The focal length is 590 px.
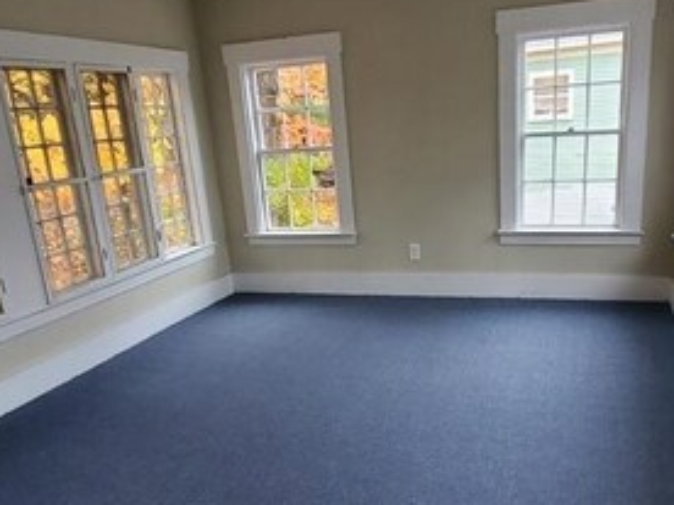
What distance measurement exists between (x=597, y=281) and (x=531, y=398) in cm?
164

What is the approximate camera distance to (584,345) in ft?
11.2

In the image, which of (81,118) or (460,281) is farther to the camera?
(460,281)

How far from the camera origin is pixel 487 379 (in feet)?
10.3

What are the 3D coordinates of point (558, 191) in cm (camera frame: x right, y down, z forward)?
(161, -43, 414)

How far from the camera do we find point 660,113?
371 cm

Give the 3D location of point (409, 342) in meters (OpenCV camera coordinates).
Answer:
(0.48, 0.59, 3.75)

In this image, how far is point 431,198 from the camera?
4440 mm

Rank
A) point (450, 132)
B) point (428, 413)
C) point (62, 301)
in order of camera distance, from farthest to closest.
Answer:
point (450, 132) > point (62, 301) > point (428, 413)

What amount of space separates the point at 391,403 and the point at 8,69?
9.03 feet

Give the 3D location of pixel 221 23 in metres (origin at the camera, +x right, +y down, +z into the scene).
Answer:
(-0.86, -1.75, 4.72)

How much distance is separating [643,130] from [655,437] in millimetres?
2179

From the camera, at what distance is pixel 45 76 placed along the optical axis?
364 centimetres

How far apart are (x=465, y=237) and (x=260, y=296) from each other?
5.95ft

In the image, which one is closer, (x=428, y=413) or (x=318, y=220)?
(x=428, y=413)

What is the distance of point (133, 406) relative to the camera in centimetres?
327

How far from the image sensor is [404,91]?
4318 mm

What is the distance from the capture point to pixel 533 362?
3.27 metres

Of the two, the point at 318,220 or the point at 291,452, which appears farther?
the point at 318,220

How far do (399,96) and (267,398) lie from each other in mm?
2394

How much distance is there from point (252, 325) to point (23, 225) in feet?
5.32

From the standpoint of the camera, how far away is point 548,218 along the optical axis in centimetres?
422

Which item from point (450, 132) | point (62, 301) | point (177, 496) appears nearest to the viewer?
point (177, 496)
